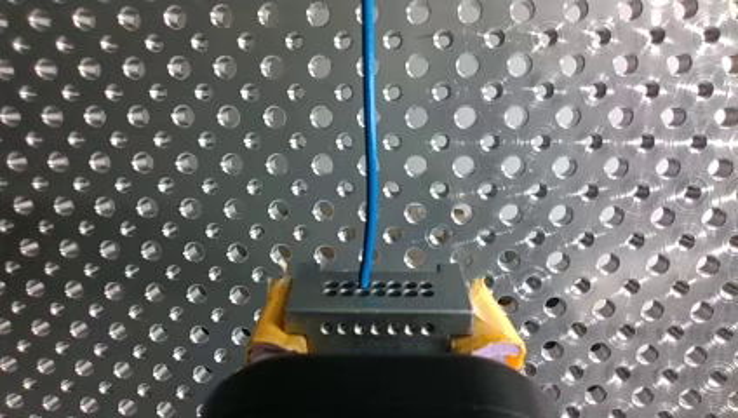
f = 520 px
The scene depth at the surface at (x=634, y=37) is 20.3 cm.
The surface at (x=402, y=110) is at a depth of 21.7 cm.
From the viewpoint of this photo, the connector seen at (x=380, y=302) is 11.6 cm away.
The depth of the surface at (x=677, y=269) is 21.9 cm.
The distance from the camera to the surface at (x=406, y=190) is 22.3 cm.
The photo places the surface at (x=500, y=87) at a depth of 21.2 cm.
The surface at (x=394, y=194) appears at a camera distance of 22.6 cm.
